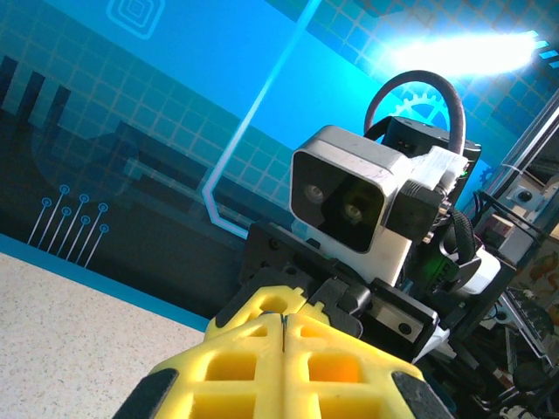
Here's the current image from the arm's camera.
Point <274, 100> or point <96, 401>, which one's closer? Point <96, 401>
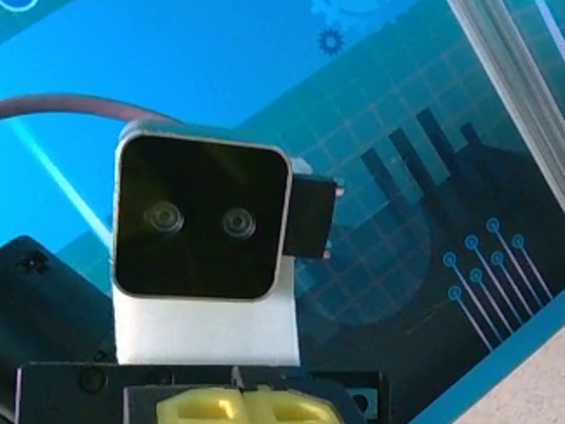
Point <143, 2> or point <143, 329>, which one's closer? Point <143, 329>
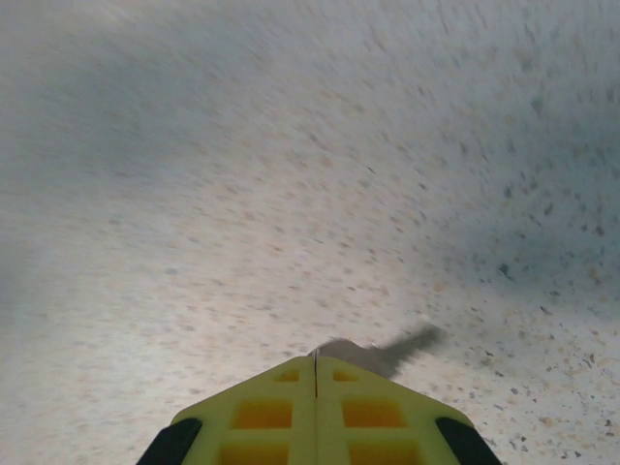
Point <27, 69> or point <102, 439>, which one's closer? Point <102, 439>
